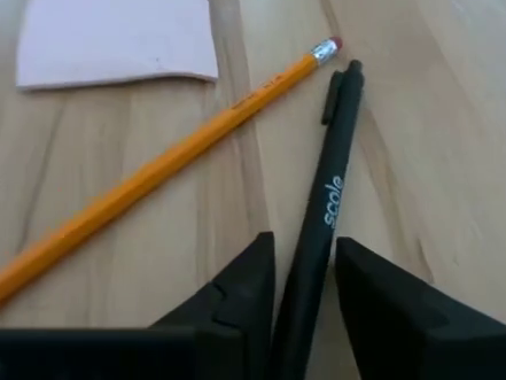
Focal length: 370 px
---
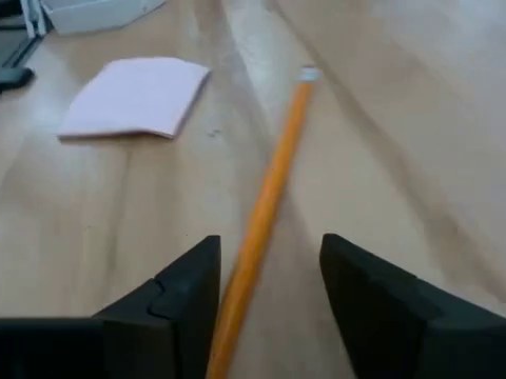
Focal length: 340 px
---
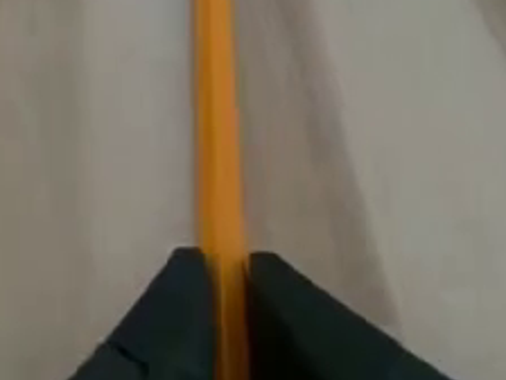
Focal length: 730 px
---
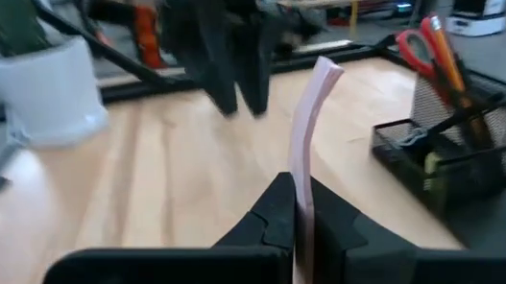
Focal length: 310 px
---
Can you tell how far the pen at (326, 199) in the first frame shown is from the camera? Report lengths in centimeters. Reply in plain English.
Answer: Roughly 11.2 cm.
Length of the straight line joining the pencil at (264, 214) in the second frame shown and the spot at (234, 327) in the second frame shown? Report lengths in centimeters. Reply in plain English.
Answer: It comes to 4.1 cm.
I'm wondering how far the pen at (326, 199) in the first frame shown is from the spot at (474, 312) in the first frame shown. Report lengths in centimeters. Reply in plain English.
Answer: About 5.6 cm.
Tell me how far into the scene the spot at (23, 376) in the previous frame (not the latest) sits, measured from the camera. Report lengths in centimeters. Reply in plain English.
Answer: Roughly 10.0 cm from the viewpoint.
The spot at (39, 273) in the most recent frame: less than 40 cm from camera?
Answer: Yes.
